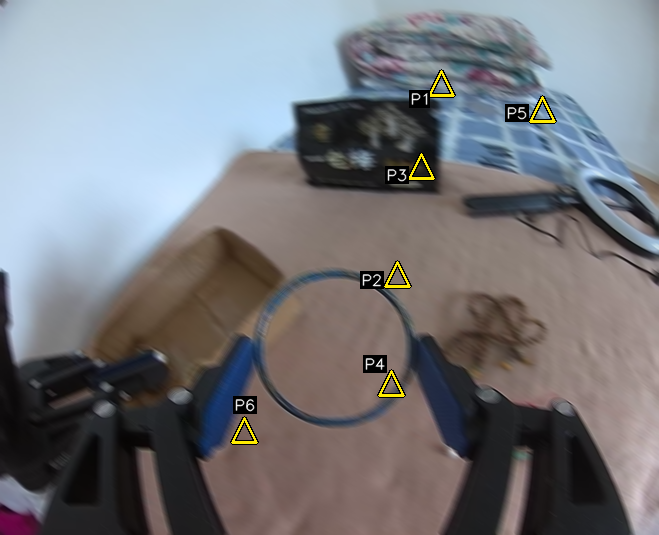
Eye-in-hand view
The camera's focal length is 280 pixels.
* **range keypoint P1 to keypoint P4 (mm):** 1022
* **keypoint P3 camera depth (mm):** 392
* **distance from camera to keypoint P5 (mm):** 662
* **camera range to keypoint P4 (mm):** 250
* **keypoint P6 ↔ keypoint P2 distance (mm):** 247
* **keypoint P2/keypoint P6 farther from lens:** keypoint P2
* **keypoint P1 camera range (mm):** 809
